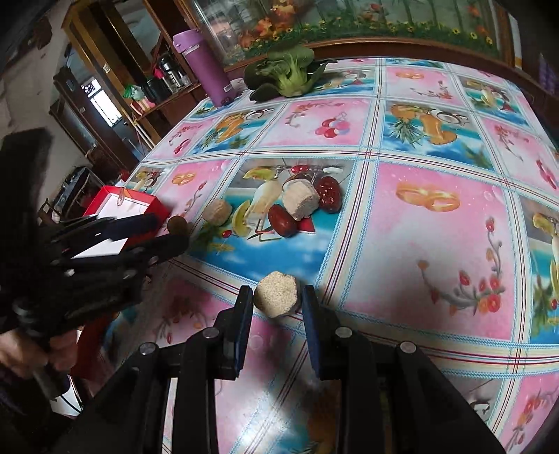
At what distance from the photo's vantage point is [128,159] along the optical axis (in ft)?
9.263

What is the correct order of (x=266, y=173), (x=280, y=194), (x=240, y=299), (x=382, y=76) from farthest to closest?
1. (x=382, y=76)
2. (x=266, y=173)
3. (x=280, y=194)
4. (x=240, y=299)

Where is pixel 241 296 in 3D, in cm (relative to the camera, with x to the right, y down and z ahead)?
(-1.9, 3.1, 10.8)

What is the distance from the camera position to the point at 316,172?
0.603 ft

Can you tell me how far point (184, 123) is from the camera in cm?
42.4

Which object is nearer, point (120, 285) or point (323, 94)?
point (120, 285)

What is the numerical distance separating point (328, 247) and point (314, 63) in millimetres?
329

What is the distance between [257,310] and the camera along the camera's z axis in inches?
5.27

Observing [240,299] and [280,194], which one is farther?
[280,194]

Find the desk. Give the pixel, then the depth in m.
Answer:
(437,244), 0.112 m

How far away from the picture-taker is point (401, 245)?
4.82 inches

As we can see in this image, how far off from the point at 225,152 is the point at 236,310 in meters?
0.232

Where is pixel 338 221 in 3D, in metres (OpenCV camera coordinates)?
(0.044, -0.010, 0.149)

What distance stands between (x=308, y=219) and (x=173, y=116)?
5.654ft

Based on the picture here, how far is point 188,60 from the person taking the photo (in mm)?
328

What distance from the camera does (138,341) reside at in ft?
0.490

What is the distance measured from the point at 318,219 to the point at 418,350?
0.114 metres

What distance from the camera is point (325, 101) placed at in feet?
0.867
